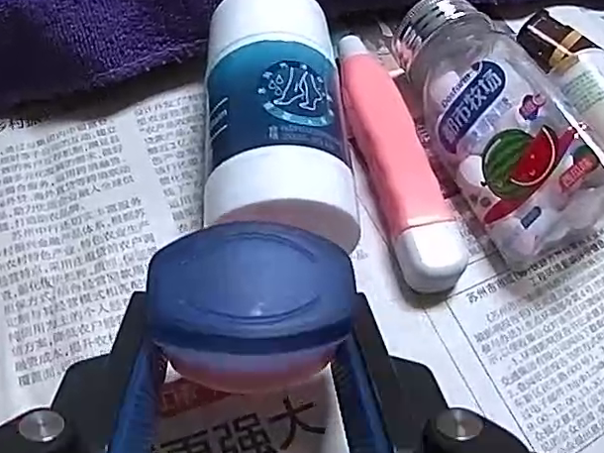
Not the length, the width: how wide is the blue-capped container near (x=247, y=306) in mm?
34 mm.

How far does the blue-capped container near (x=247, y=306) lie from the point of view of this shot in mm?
96 mm.

